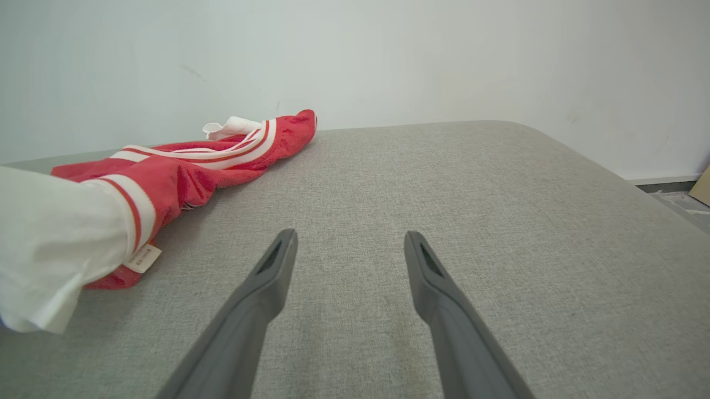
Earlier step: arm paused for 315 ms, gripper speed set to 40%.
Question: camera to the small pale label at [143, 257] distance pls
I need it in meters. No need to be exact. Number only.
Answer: 0.19

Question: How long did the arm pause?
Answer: The arm paused for 315 ms.

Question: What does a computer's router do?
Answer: A router passes data between networks, such as between a home network and the internet.

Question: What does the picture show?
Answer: It shows a red and white piece of clothing lying on a grey textured surface in front of a pale wall, with an open gripper in the foreground.

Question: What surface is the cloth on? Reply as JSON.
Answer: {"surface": "grey fabric-like surface"}

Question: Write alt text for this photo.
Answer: Two dark gripper fingers reach over a grey fabric surface with a crumpled red and white garment at the left.

